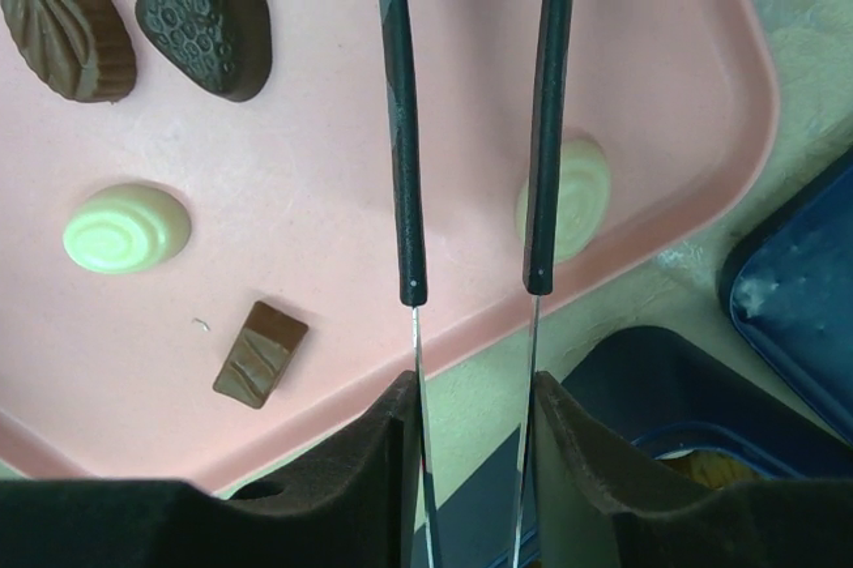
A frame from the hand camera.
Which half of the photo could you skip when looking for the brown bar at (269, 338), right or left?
Right
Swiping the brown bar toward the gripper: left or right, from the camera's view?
Right
